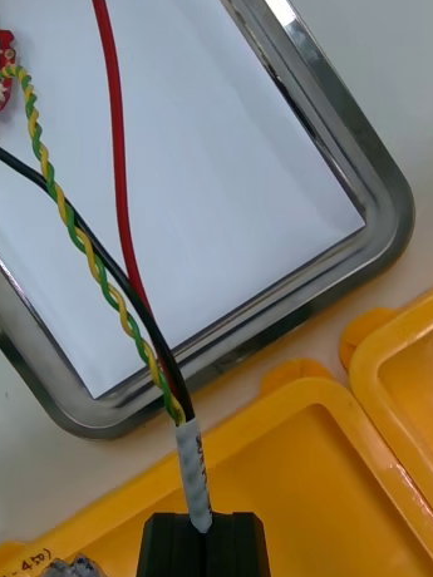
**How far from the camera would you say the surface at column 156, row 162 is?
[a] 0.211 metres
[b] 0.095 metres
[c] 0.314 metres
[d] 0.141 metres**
[c] 0.314 metres

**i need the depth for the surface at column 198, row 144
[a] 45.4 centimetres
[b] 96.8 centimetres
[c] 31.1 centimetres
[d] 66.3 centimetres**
[c] 31.1 centimetres

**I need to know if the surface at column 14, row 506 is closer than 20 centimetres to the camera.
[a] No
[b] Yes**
[a] No

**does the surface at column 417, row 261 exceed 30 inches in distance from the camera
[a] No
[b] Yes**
[a] No

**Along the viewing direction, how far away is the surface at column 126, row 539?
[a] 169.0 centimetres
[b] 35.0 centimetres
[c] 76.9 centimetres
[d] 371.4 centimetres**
[b] 35.0 centimetres

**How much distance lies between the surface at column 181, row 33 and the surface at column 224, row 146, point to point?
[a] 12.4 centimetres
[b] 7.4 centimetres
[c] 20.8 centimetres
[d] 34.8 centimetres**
[b] 7.4 centimetres

